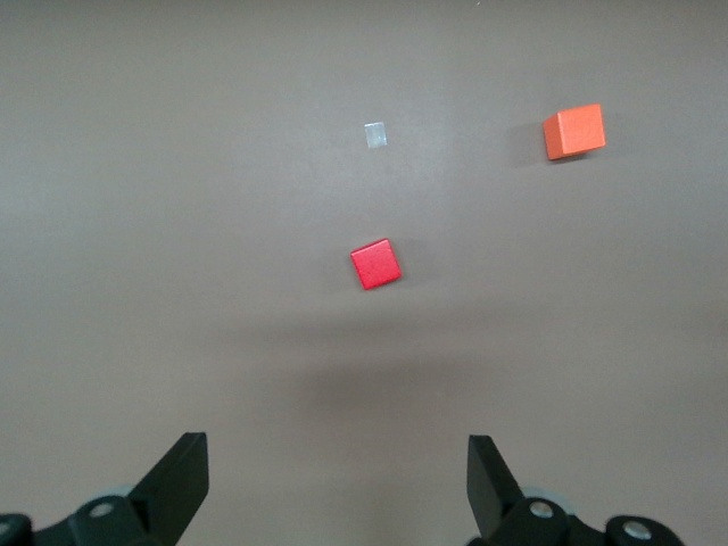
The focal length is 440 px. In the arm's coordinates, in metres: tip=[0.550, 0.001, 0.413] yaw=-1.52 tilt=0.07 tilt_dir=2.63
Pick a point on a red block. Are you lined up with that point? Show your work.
Red block: pixel (375, 261)
Spot straight below the gripper: (371, 282)
Offset right in the picture ≈ 0.006 m
Offset up in the picture ≈ 0.027 m
Picture right, in the arm's axes = (cos(yaw), sin(yaw)) = (cos(-1.52), sin(-1.52)) = (0.051, -0.999)
Picture up, in the arm's axes = (-sin(yaw), cos(yaw)) = (0.999, 0.051)
Move = offset right × picture right + offset up × picture up = 0.006 × (0.051, -0.999) + 0.027 × (0.999, 0.051) = (0.027, -0.005) m
Target = tip + move = (0.550, 0.001) + (0.027, -0.005) = (0.577, -0.004) m
Distance to move = √(0.027² + (-0.005)²) = 0.027 m
Lined up (within 0.02 m)? 0.027 ≥ 0.02, so no
